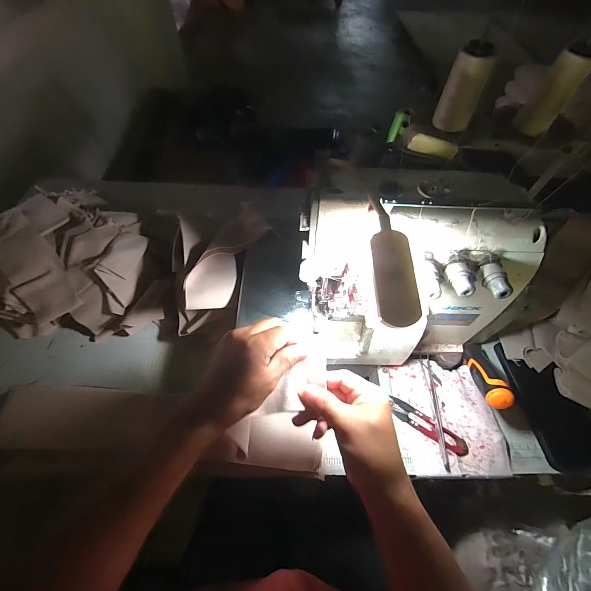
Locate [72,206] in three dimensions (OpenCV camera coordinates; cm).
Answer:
(-33.8, -13.5, 44.4)

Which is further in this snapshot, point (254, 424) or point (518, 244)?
point (254, 424)

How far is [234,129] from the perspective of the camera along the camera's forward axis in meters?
1.768

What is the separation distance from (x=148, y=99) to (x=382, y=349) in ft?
6.956

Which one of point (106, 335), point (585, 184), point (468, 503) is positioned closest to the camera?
point (106, 335)

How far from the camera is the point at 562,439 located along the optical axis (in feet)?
1.223

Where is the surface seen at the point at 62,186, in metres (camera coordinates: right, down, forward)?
(-0.448, -0.209, 0.564)

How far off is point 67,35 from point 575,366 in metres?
2.095

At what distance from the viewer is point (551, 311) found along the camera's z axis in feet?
1.390

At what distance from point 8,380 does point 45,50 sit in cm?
154.9

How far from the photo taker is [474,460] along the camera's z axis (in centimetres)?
36.4

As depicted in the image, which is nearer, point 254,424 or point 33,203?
point 254,424

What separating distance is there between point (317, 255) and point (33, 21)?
1.783m

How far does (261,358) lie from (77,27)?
196.3 cm

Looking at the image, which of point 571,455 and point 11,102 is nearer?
point 571,455

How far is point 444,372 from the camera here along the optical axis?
0.423 meters

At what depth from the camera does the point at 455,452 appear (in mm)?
368

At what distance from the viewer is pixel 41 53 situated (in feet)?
3.945

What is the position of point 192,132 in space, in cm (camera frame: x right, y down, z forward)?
(-56.6, -89.6, 161.2)

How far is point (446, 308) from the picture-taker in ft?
1.137

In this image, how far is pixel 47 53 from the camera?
1227 mm

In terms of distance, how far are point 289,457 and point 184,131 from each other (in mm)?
1770

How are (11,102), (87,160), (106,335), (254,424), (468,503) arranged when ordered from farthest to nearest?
(87,160) → (11,102) → (468,503) → (106,335) → (254,424)
